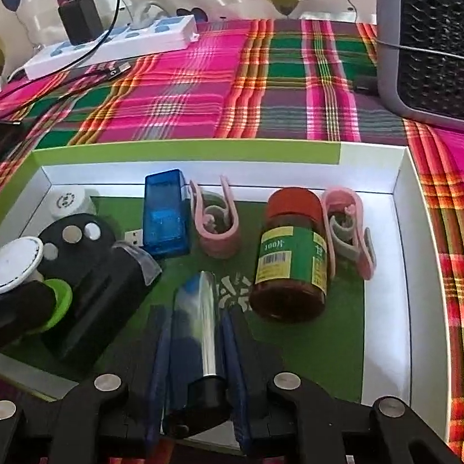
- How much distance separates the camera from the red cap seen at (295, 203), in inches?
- 5.9 in or so.
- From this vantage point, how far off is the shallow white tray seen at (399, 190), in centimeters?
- Roughly 16.2 cm.
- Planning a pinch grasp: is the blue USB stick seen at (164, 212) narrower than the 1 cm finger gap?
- no
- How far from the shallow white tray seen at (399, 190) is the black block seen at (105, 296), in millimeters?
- Somewhere around 160 mm.
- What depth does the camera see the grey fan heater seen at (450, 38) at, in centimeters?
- Estimated at 15.2 cm.
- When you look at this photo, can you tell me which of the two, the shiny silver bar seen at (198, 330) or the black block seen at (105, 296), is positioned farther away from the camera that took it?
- It would be the black block.
